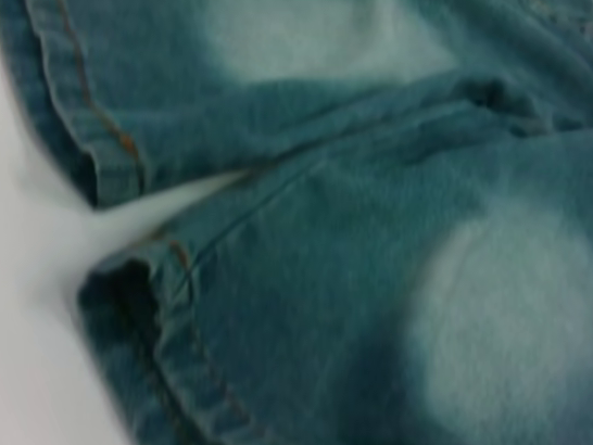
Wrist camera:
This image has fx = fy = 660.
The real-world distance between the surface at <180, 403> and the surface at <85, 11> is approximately 166 millimeters.
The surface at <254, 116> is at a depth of 261 millimeters.
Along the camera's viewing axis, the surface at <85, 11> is 270 millimeters out.
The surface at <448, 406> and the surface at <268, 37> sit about 187 millimeters from each other.
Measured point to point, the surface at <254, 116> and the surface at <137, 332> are 100 millimeters apart.
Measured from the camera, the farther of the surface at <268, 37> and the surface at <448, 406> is the surface at <268, 37>.
